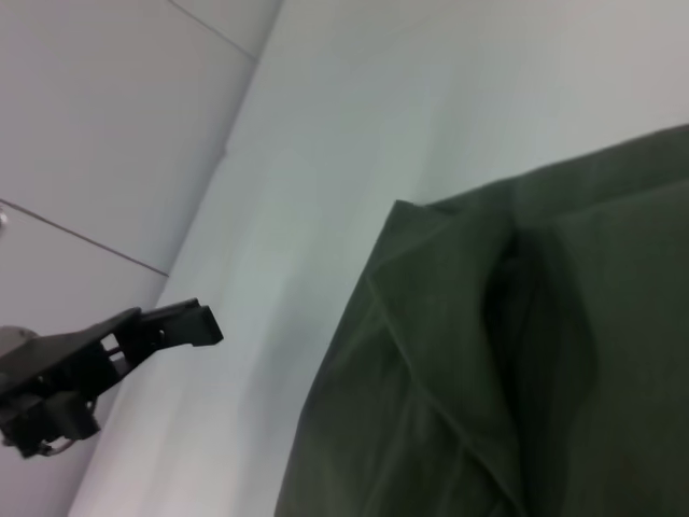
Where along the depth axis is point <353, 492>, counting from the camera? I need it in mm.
roughly 334 millimetres
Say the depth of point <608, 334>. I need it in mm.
roughly 276 millimetres
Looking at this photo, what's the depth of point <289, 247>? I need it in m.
roughly 0.631 metres
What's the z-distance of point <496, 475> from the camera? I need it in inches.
roughly 11.0 inches
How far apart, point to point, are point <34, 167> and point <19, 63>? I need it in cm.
roughly 14.2 centimetres
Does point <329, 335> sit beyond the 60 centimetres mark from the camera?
nope
